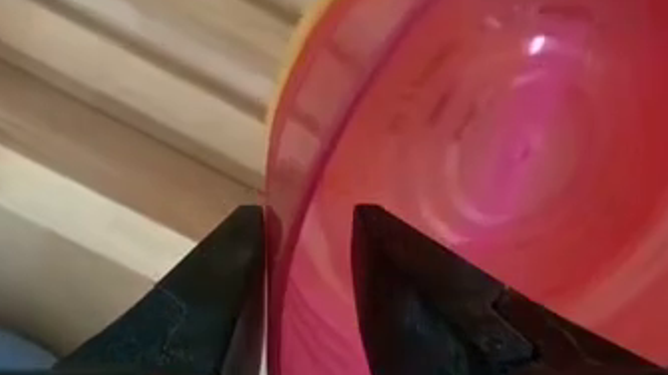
end effector lateral offset to the red-magenta bowl located at [577, 118]:
right by 5.6 cm
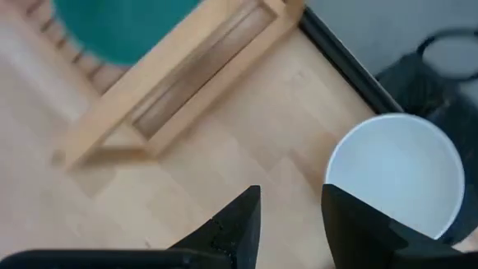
end effector lateral offset to the white bowl located at [398, 178]:
right by 14.9 cm
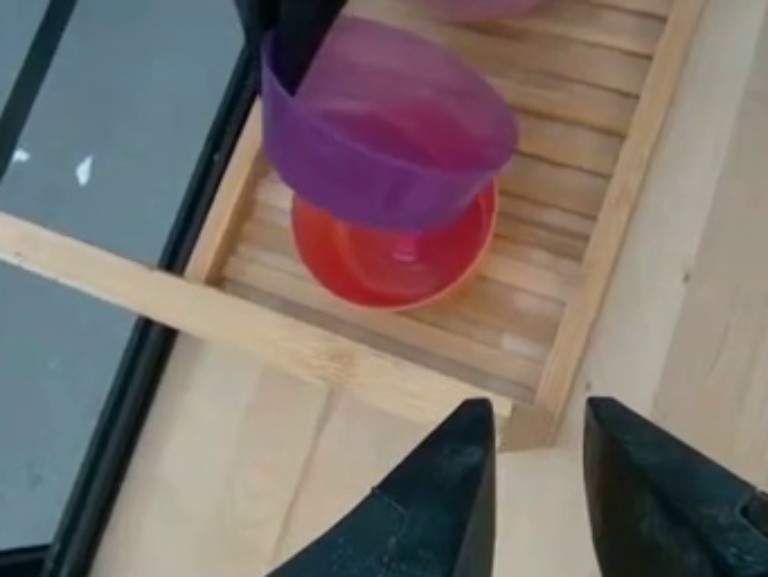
end effector lateral offset to the low red-orange plastic bowl located at [393, 255]:
left by 6.5 cm
